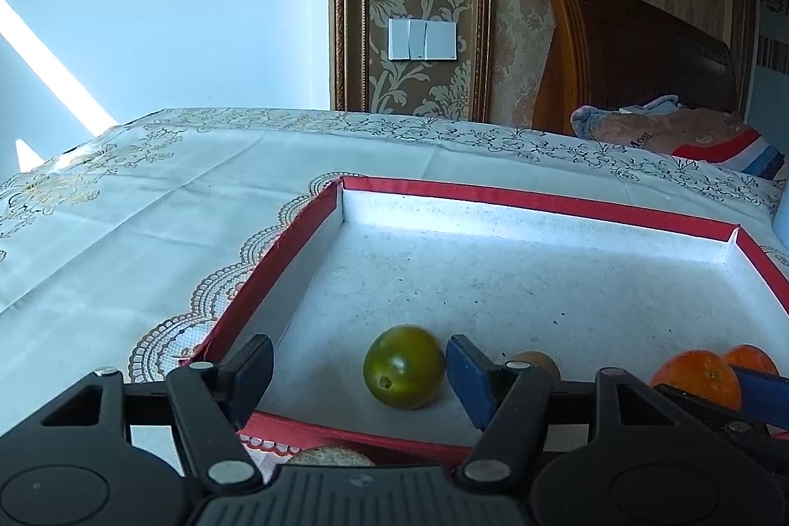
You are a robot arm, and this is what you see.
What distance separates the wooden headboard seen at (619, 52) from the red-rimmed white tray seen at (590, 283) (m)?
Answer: approximately 1.246 m
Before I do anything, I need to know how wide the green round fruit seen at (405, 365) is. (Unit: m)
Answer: approximately 0.032 m
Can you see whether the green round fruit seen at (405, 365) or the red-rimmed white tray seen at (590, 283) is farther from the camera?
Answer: the red-rimmed white tray
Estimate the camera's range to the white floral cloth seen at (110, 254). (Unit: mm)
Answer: approximately 276 mm
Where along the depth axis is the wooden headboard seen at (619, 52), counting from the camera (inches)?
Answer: approximately 43.3 in
